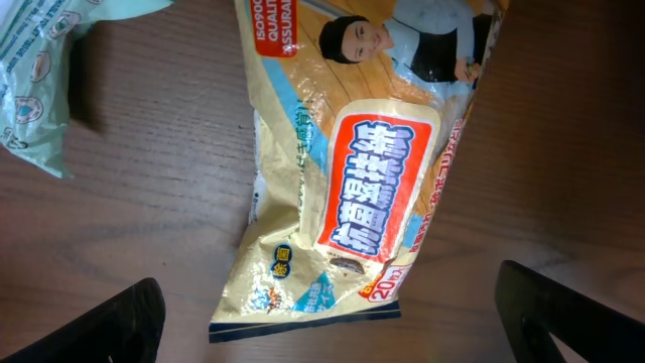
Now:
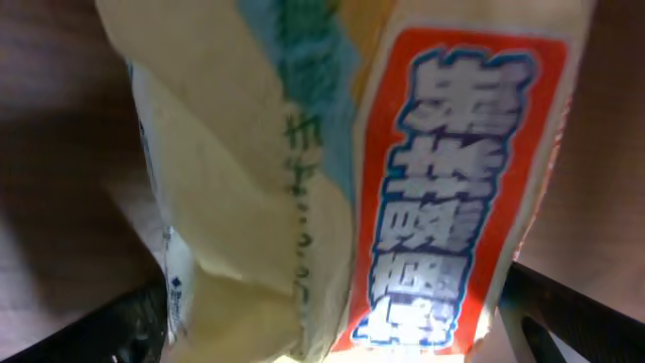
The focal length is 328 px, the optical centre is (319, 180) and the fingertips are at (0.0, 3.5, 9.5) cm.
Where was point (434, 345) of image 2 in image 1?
[369, 254]
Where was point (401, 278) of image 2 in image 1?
[355, 215]
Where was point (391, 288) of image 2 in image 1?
[350, 219]
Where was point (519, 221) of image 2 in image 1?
[412, 200]
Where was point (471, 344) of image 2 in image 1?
[387, 259]
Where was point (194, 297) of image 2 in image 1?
[263, 203]
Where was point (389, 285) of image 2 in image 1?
[350, 218]
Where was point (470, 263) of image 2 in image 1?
[387, 215]
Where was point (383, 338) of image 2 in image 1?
[345, 243]
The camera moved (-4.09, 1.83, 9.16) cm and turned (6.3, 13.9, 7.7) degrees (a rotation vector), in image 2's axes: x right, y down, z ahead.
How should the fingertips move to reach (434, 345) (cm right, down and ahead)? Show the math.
Match in image 1: (369, 254)
Lens distortion: small
Without the rotation = (369, 254) rotated by (-6.3, -13.9, -7.7) degrees = (302, 290)
Shift in x = 302 - 434 = -132 px
Pixels from centre = 302 - 319 = -17 px
Depth = (focal length * move right - pixels from centre * move ahead) / shift = (328 * (-4.09) - (-17) * 9.16) / (-132) = (-1341.52 - (-155.72)) / (-132) = -1185.8 / (-132) = 9.0 cm
Right of the camera = (x - centre x) * depth / focal length = (434 - 319) * 9.0 / 328 = 3.2 cm
Down from the camera = (y - centre y) * depth / focal length = (345 - 180) * 9.0 / 328 = 4.5 cm
From the fingertips = (right, down, depth) - fingertips = (3.2, 4.5, 9.0) - (0.0, 3.5, 9.5) = (3.2, 1.0, -0.5) cm
Between the fingers? maybe
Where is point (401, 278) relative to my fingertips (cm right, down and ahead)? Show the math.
Match in image 1: (355, 215)
Lens distortion: small
Without the rotation = (355, 215) rotated by (-6.3, -13.9, -7.7) degrees = (282, 252)
Shift in x = 282 - 401 = -119 px
Pixels from centre = 282 - 319 = -37 px
Depth = (focal length * move right - pixels from centre * move ahead) / shift = (328 * (-4.09) - (-37) * 9.16) / (-119) = (-1341.52 - (-338.92)) / (-119) = -1002.6 / (-119) = 8.4 cm
Right of the camera = (x - centre x) * depth / focal length = (401 - 319) * 8.4 / 328 = 2.1 cm
Down from the camera = (y - centre y) * depth / focal length = (278 - 180) * 8.4 / 328 = 2.5 cm
From the fingertips = (right, down, depth) - fingertips = (2.1, 2.5, 8.4) - (0.0, 3.5, 9.5) = (2.1, -1.0, -1.1) cm
Between the fingers? maybe
